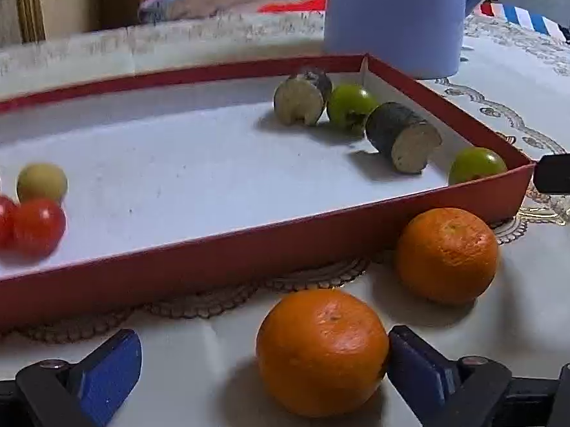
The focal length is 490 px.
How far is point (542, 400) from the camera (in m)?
0.084
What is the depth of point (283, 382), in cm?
12.8
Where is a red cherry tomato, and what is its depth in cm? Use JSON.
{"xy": [39, 224], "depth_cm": 20.4}
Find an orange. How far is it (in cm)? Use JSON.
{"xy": [323, 346], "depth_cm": 12.5}
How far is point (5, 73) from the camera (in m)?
0.460
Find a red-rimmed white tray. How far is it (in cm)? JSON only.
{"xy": [193, 192], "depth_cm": 25.7}
